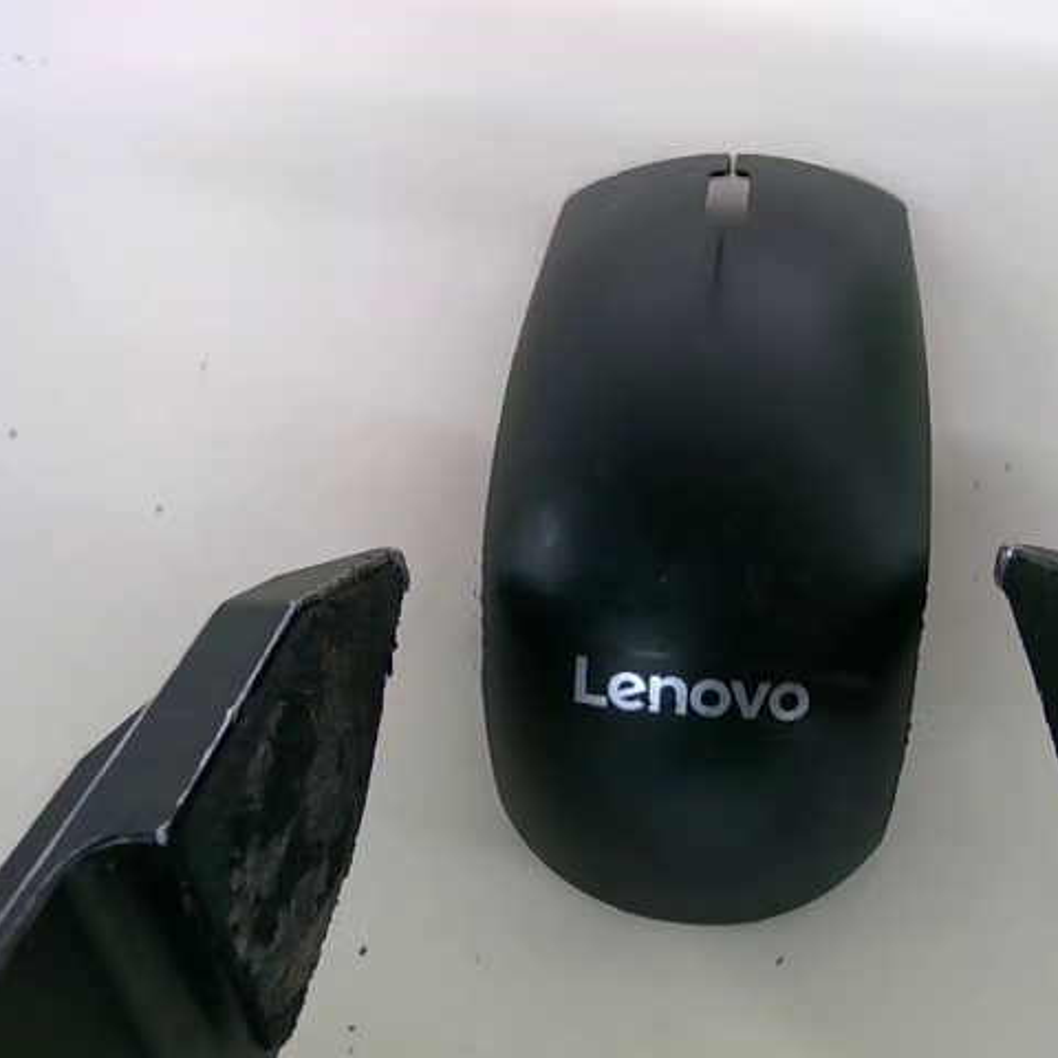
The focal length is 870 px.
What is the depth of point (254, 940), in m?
0.061
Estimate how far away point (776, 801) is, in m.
0.094
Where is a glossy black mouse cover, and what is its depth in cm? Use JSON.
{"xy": [708, 523], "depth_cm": 9.6}
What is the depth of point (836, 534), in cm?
9.5
